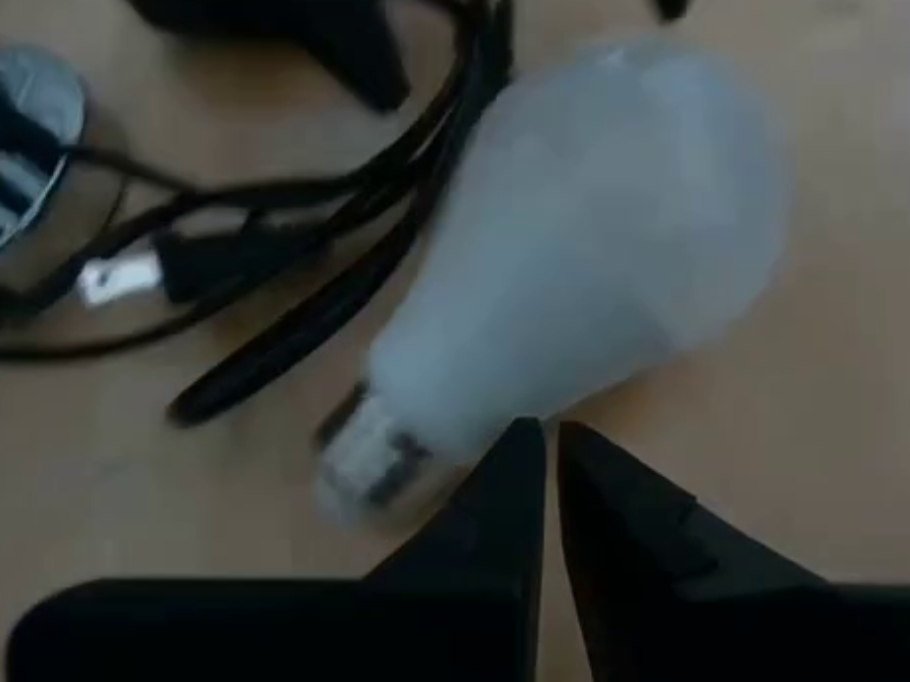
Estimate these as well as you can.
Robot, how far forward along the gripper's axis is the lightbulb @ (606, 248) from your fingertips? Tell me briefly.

That'd be 10 mm.

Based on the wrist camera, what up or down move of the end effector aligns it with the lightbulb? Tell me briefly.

Nudge it 30 mm up.

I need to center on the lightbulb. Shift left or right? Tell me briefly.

Going by the photo, right.

